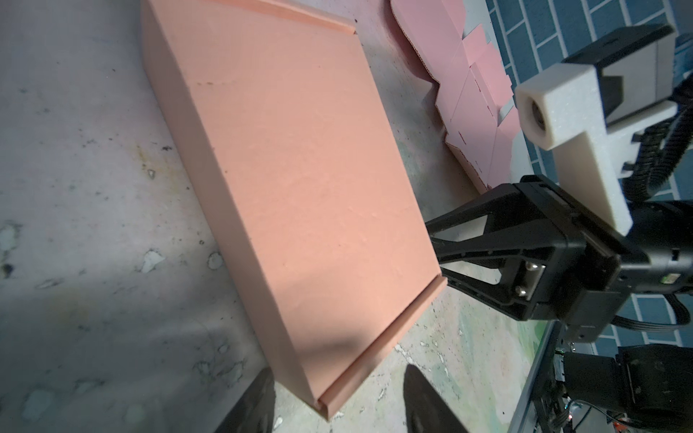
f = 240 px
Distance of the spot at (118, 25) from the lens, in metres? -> 0.105 m
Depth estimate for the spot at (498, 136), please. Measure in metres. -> 0.404 m
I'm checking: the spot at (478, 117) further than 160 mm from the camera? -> yes
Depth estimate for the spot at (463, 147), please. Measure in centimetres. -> 30.7 cm
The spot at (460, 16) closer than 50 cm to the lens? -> yes
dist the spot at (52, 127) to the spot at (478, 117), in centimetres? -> 44.0 cm
